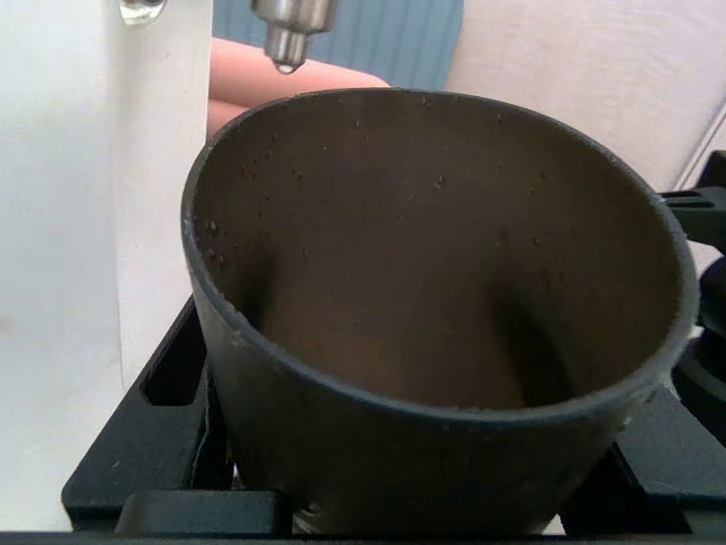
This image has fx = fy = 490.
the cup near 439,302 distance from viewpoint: 5.1 inches.
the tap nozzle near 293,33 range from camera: 6.7 inches.
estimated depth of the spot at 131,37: 6.1 inches.
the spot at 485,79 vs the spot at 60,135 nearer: The spot at 60,135.
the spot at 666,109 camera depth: 44.8 inches.
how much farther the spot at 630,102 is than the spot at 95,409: 37.2 inches.
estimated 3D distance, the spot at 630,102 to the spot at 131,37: 48.3 inches.
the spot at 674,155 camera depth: 46.7 inches.
